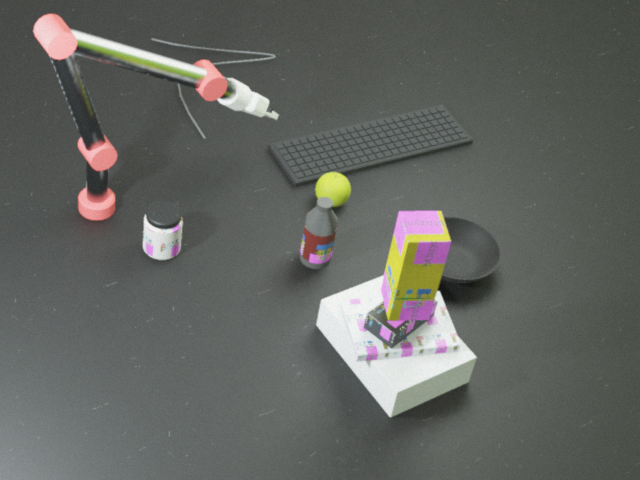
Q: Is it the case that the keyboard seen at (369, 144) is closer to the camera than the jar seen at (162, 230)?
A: Nope
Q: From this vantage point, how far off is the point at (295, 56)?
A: 9.6 feet
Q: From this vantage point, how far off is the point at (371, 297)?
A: 7.5 feet
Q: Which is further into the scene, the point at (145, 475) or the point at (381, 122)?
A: The point at (381, 122)
